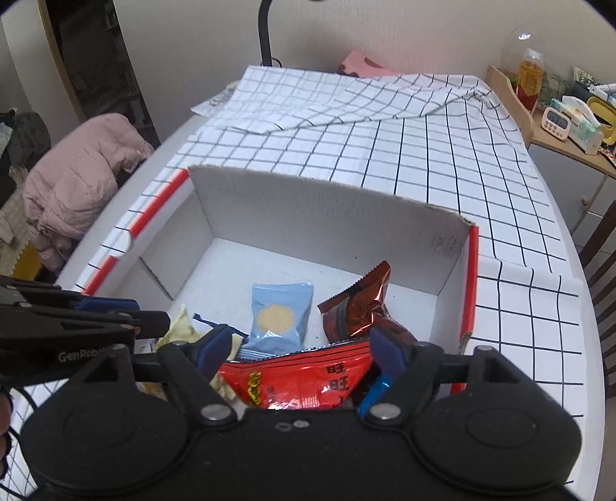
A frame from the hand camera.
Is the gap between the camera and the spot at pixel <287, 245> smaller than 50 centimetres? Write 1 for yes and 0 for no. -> 1
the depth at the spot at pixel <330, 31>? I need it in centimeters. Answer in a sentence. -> It's 63.4 centimetres away.
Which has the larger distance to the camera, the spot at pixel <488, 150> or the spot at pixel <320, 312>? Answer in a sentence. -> The farther one is the spot at pixel <488, 150>.
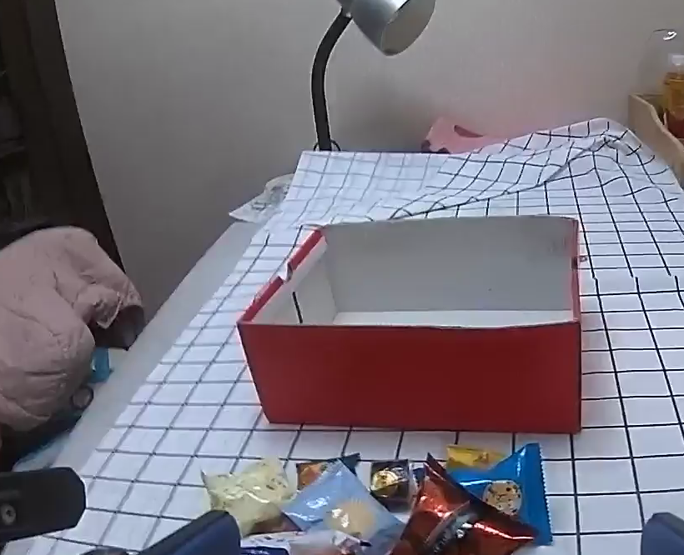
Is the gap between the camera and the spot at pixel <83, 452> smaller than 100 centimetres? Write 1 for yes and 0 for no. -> 1
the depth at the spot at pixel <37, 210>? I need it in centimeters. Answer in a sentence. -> It's 312.8 centimetres away.
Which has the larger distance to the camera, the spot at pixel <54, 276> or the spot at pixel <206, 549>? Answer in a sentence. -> The farther one is the spot at pixel <54, 276>.
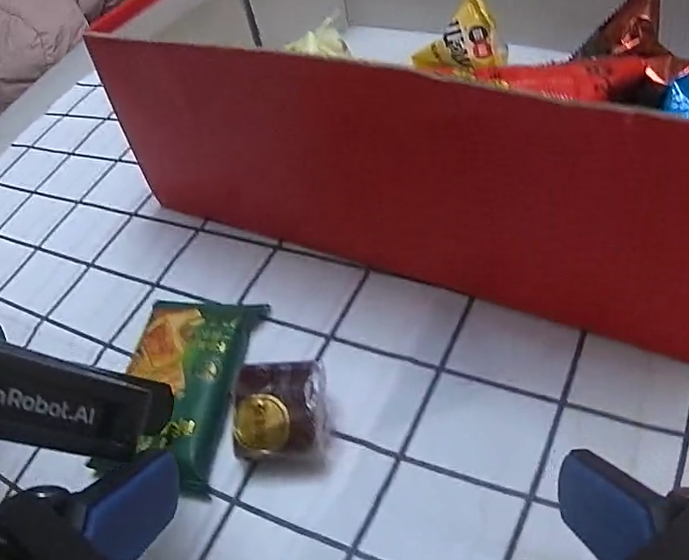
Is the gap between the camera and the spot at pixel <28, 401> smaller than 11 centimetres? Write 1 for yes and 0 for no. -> 0
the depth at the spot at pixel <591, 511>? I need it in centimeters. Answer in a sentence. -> It's 11.2 centimetres away.
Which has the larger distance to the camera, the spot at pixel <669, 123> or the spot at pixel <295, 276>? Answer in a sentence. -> The farther one is the spot at pixel <295, 276>.
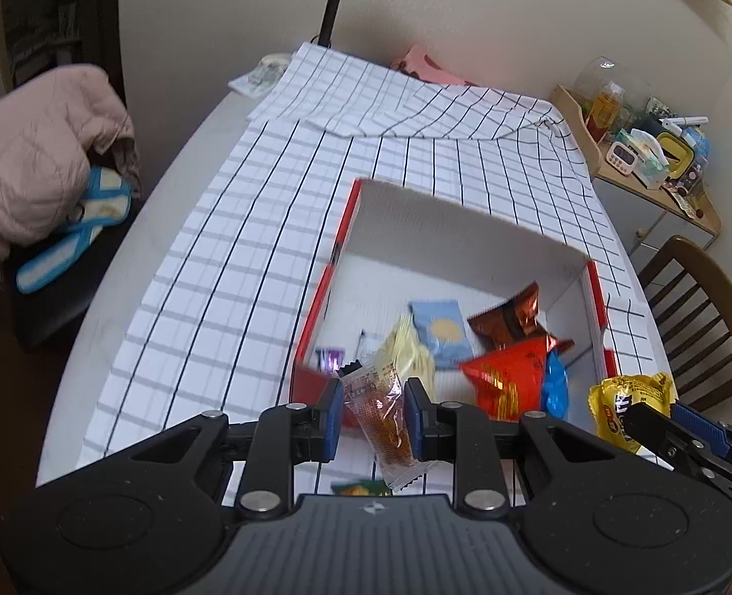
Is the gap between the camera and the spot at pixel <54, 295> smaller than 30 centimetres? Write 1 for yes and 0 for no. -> 0
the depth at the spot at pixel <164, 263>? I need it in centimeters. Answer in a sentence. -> It's 38.5 centimetres away.
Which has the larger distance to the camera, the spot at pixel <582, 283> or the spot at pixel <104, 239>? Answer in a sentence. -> The farther one is the spot at pixel <104, 239>.
